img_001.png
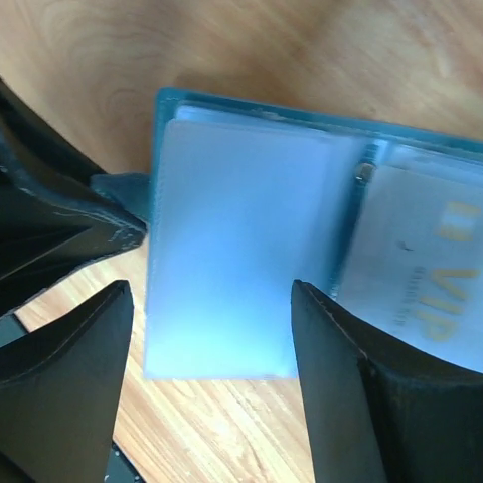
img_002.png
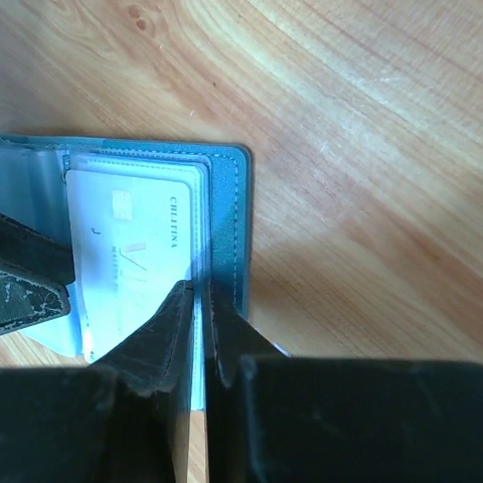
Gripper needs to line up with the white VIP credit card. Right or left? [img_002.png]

Left

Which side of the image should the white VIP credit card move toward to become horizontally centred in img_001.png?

Left

